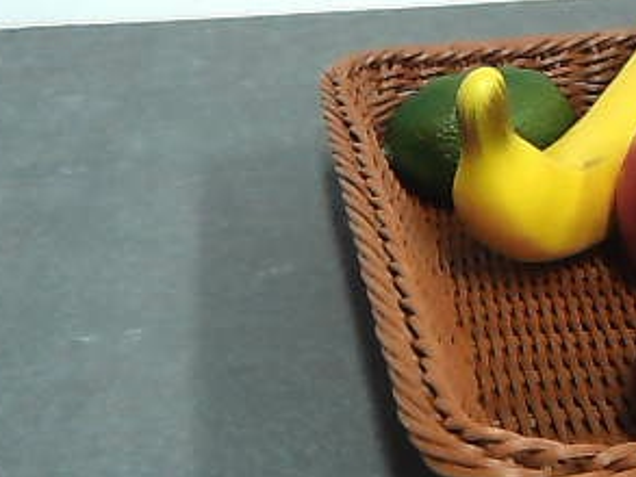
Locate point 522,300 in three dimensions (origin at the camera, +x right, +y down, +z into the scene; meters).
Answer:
(0.076, 0.023, 0.362)

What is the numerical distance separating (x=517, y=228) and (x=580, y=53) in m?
0.15

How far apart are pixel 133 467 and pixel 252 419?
42 mm

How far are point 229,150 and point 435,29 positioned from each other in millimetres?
229

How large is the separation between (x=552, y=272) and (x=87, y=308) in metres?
0.18

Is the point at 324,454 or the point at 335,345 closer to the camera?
the point at 324,454

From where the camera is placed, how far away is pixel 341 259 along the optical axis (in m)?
0.41

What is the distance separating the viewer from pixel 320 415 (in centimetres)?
32.5

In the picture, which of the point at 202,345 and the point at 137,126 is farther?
the point at 137,126

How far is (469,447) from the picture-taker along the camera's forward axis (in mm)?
217

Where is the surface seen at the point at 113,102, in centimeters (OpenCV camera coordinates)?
(-11.6, -7.7, 57.7)

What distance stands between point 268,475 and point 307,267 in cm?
12.5

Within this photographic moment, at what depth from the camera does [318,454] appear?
0.31 meters

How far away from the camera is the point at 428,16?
705 millimetres

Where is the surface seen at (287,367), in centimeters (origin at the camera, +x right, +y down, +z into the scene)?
(-1.1, 4.6, 34.9)

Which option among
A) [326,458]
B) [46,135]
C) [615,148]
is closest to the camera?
[326,458]

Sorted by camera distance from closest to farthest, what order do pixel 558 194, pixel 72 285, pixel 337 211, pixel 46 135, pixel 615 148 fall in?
pixel 558 194
pixel 615 148
pixel 72 285
pixel 337 211
pixel 46 135

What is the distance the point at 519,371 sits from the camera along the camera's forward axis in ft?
1.07

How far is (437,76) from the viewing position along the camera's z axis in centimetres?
44.8

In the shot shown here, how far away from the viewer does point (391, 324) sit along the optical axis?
0.26 meters

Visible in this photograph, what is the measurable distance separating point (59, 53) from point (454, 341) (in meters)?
0.42

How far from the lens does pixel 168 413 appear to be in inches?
12.98

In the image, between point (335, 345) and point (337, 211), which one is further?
point (337, 211)
